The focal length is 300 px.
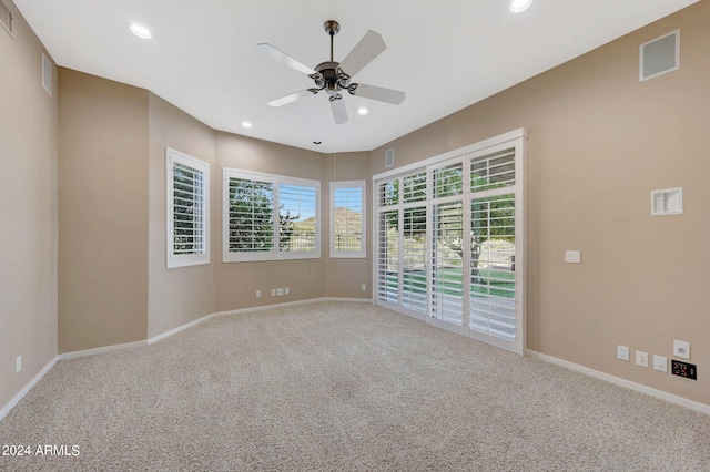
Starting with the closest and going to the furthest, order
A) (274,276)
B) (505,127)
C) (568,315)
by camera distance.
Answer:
(568,315), (505,127), (274,276)

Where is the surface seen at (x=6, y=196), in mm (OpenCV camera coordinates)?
(-2716, -307, 2314)

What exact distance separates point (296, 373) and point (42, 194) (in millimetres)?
3032

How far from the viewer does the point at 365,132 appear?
505cm

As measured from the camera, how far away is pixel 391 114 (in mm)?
4312

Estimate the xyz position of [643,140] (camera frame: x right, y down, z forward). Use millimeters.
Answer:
(2487, -826, 2559)

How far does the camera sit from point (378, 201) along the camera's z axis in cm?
583

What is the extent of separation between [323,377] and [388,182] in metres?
3.80

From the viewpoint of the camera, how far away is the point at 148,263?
145 inches

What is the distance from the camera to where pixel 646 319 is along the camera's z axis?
254cm

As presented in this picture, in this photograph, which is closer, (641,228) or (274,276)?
(641,228)

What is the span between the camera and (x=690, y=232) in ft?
7.61

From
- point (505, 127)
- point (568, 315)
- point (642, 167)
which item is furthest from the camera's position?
point (505, 127)

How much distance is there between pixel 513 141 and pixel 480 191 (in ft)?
2.23

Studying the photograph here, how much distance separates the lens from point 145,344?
368cm

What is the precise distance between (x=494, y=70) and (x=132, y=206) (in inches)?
175

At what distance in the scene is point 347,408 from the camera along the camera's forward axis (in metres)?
2.33

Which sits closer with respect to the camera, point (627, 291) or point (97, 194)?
point (627, 291)

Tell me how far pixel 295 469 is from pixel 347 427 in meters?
0.48

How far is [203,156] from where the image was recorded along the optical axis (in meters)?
4.75

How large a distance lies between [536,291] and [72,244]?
16.9 feet

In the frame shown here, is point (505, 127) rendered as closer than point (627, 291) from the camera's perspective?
No

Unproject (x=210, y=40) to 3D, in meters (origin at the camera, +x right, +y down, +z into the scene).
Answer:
(-1.32, -1.79, 2.71)
